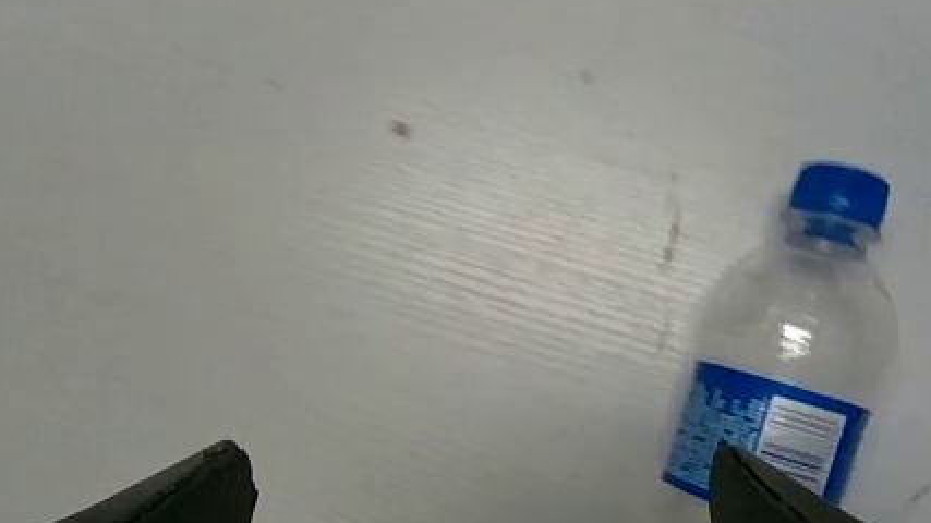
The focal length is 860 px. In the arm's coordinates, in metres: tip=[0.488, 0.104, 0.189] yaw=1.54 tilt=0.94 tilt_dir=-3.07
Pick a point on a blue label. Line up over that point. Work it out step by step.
Blue label: at (807, 432)
Spot straight below the gripper: (562, 432)
Gap right in the image ≈ 0.078 m
Gap up in the image ≈ 0.002 m
Image right, in the arm's axes = (cos(yaw), sin(yaw)) = (cos(1.54), sin(1.54)) = (0.031, 1.000)
Image up, in the arm's axes = (-sin(yaw), cos(yaw)) = (-1.000, 0.031)
Move = gap right × image right + gap up × image up = 0.078 × (0.031, 1.000) + 0.002 × (-1.000, 0.031) = (0.000, 0.078) m
New position = tip + move = (0.488, 0.104) + (0.000, 0.078) = (0.488, 0.182) m
Distance to move = √(0.000² + 0.078²) = 0.078 m
Lined up before moving (within 0.02 m)? 0.078 ≥ 0.02, so no
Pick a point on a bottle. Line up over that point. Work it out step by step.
Bottle: at (799, 323)
Spot straight below the gripper: (562, 432)
Gap right in the image ≈ 0.080 m
Gap up in the image ≈ 0.037 m
Image right, in the arm's axes = (cos(yaw), sin(yaw)) = (cos(1.54), sin(1.54)) = (0.031, 1.000)
Image up, in the arm's axes = (-sin(yaw), cos(yaw)) = (-1.000, 0.031)
Move = gap right × image right + gap up × image up = 0.080 × (0.031, 1.000) + 0.037 × (-1.000, 0.031) = (-0.035, 0.081) m
New position = tip + move = (0.488, 0.104) + (-0.035, 0.081) = (0.453, 0.185) m
Distance to move = √((-0.035)² + 0.081²) = 0.088 m
Lined up before moving (within 0.02 m)? 0.088 ≥ 0.02, so no
